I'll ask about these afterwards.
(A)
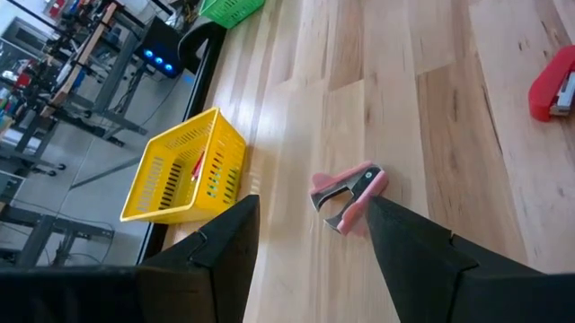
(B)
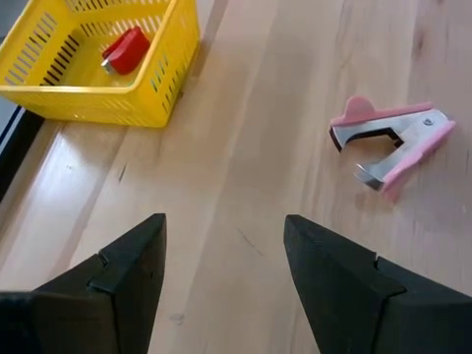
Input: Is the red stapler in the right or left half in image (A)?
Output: right
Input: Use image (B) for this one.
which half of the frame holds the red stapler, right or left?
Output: left
